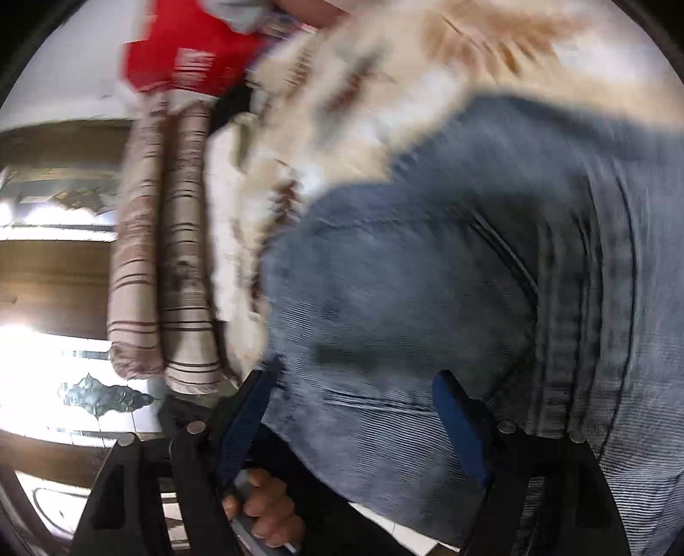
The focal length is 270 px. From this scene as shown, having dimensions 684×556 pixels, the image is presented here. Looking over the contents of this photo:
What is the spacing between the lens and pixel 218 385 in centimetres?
44.7

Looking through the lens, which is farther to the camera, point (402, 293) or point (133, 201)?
point (133, 201)

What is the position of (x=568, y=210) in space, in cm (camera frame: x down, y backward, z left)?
(-3.1, -7.8, -9.4)

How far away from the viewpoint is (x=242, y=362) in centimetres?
37.0

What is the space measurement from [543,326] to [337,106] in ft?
0.929

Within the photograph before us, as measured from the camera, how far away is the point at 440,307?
0.120 metres

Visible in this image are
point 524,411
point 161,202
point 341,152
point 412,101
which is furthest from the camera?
point 161,202

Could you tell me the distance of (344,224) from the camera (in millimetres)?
151

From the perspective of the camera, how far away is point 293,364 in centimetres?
17.8

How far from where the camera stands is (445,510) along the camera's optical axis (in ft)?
0.292

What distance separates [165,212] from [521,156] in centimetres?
56.9

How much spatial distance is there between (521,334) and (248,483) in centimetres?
23.0

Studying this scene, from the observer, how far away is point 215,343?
461mm

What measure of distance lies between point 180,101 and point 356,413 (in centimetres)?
82.6

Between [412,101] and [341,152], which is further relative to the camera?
[341,152]

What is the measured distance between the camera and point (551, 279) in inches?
3.27

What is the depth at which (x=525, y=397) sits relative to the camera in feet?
0.267

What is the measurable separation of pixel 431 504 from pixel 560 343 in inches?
4.09

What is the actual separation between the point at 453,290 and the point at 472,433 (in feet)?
0.221

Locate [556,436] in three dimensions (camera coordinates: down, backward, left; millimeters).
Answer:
(60, -65, -85)

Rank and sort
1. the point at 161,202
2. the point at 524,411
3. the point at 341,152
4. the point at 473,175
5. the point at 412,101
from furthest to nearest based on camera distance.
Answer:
the point at 161,202, the point at 341,152, the point at 412,101, the point at 473,175, the point at 524,411

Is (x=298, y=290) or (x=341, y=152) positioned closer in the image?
(x=298, y=290)

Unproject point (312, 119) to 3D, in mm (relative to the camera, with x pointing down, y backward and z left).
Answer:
(-206, -301, 39)
